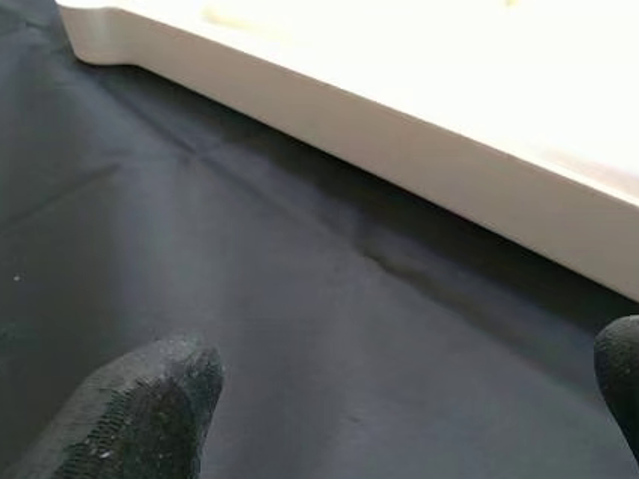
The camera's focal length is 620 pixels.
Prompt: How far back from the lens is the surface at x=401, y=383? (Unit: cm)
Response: 18.9 cm

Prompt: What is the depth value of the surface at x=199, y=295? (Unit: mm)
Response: 226 mm

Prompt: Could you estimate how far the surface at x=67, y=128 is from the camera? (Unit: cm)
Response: 33.1 cm

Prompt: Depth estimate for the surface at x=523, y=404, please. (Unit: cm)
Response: 17.9 cm

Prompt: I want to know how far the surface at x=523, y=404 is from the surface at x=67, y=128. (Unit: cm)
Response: 26.6 cm

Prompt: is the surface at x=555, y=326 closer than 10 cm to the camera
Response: no

